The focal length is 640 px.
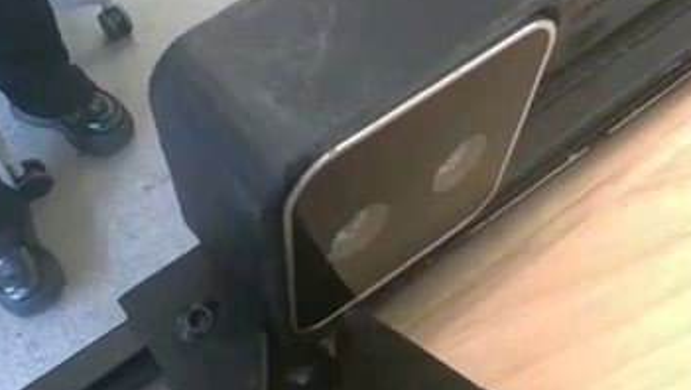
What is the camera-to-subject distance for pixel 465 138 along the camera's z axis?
0.079 m

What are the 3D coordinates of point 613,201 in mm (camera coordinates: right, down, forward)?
(43, 1, 113)

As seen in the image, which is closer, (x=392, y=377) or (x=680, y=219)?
(x=392, y=377)

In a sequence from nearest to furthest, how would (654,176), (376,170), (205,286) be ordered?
(376,170), (205,286), (654,176)

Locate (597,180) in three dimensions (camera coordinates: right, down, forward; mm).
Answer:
(41, -2, 115)

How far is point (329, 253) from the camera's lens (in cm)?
7.7

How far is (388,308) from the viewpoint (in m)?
0.100

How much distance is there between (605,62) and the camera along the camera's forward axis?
0.120m

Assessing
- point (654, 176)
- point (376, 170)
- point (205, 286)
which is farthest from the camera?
point (654, 176)

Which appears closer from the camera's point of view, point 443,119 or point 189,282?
point 443,119

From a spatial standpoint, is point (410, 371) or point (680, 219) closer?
point (410, 371)

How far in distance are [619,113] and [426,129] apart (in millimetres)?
60

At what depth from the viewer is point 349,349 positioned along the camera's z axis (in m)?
0.091

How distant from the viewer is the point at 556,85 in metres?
0.117

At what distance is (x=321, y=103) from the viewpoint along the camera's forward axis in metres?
0.066

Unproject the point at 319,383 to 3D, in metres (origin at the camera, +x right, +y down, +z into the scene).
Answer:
(-0.004, 0.028, 0.093)

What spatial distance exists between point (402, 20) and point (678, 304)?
0.212 ft

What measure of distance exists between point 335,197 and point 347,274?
17 mm

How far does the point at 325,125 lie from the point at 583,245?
61 millimetres

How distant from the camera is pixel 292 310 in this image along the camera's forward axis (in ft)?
0.269

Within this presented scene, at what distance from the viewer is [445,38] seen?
71 millimetres

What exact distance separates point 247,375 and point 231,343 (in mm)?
10
